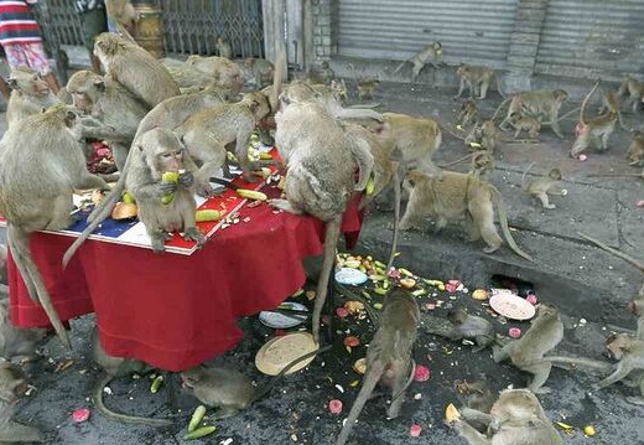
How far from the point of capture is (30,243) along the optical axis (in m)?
3.43

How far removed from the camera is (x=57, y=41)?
42.6ft

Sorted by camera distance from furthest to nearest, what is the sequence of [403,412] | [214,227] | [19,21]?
[19,21]
[403,412]
[214,227]

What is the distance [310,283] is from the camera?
5.20 meters

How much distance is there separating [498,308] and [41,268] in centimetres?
404

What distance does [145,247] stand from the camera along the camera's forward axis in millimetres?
3053

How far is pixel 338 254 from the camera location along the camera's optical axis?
596cm

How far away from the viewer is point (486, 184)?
5.26 m

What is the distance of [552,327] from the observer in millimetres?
3798

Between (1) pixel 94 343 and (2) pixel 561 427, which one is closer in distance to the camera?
(2) pixel 561 427

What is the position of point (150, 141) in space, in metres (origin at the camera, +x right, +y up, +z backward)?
(-1.01, 0.47, -3.06)

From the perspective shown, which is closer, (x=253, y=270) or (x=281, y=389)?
(x=253, y=270)

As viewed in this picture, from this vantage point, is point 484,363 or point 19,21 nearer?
point 484,363

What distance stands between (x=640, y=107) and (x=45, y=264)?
10.2m

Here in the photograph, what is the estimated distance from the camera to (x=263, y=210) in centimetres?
358

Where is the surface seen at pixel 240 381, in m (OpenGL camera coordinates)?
(-0.63, -1.26, -3.84)

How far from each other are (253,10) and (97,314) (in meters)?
10.3

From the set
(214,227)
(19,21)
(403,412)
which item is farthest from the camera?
(19,21)

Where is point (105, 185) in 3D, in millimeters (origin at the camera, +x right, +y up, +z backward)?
(-1566, 257, -3776)

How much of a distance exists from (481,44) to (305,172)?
28.1 ft

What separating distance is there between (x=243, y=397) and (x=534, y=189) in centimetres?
446

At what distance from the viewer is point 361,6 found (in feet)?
37.6

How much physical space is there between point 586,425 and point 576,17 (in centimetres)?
845
